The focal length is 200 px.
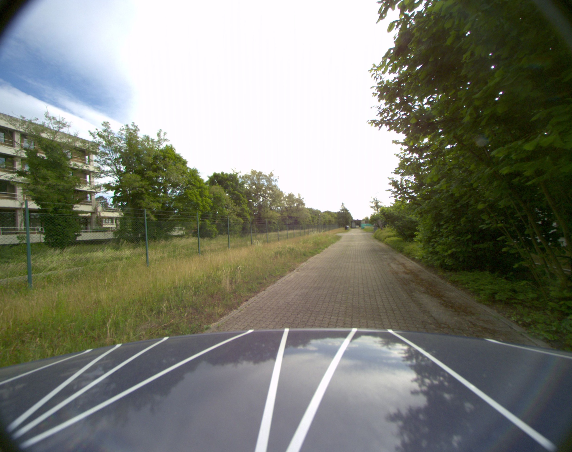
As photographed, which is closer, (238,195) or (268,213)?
(238,195)

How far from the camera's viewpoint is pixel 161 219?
22.9 metres

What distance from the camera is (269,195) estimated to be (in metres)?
49.3

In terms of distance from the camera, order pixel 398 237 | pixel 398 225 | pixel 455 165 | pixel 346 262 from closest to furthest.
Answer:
pixel 455 165 → pixel 346 262 → pixel 398 225 → pixel 398 237

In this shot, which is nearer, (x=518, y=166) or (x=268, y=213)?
(x=518, y=166)

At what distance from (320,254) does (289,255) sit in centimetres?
272

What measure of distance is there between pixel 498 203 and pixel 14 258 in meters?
22.4

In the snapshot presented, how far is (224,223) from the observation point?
102ft

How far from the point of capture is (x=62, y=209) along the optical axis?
16117 mm

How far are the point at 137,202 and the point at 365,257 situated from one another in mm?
23607

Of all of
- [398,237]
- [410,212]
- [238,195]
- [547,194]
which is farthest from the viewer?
[238,195]

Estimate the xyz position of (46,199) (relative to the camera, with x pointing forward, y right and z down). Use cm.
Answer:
(1479, -1772, -213)

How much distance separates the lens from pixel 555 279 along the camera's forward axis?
283 cm

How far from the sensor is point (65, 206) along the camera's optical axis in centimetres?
1615

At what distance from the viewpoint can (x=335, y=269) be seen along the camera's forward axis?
306 inches

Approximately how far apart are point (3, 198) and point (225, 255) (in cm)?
3348

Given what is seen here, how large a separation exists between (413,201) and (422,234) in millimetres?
1801

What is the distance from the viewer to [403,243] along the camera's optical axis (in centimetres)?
1206

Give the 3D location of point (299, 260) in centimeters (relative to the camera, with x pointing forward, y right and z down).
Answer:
(986, 59, 158)

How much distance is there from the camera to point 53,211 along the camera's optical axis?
15.3 metres

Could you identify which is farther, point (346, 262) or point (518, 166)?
point (346, 262)

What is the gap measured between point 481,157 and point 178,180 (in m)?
22.9

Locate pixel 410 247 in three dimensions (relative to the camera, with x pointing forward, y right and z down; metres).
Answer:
(10.38, 6.39, 0.97)
